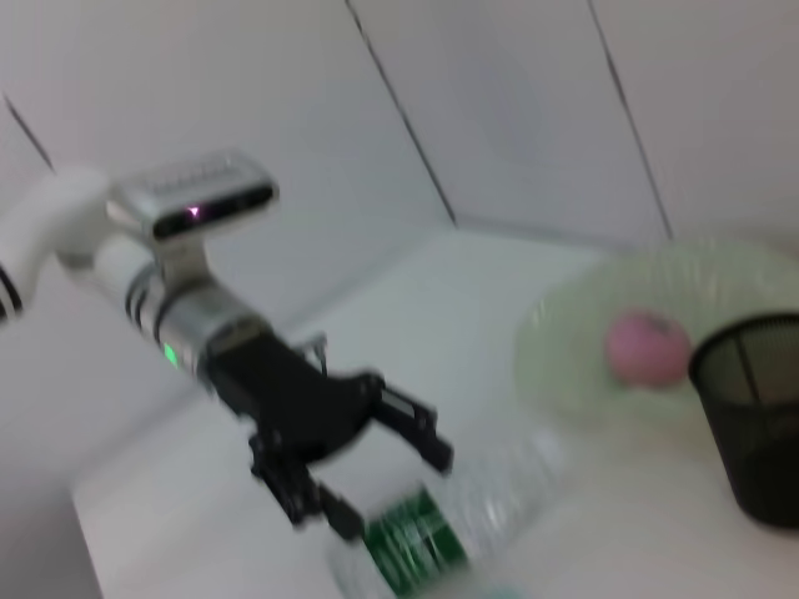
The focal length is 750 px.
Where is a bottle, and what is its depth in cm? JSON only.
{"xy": [465, 517], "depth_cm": 56.2}
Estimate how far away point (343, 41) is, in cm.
97.6
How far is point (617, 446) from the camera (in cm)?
55.5
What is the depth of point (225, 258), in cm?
96.6
